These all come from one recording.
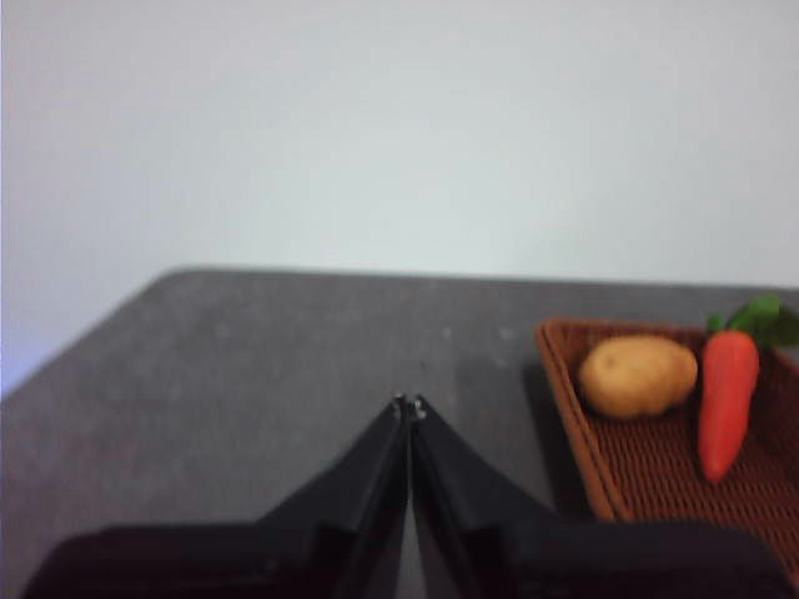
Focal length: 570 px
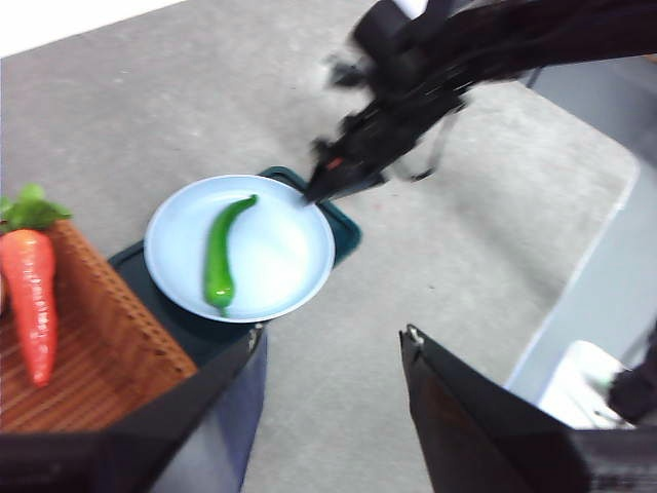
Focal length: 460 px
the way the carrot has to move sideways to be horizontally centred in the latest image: right.
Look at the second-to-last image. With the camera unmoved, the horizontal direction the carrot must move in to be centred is left.
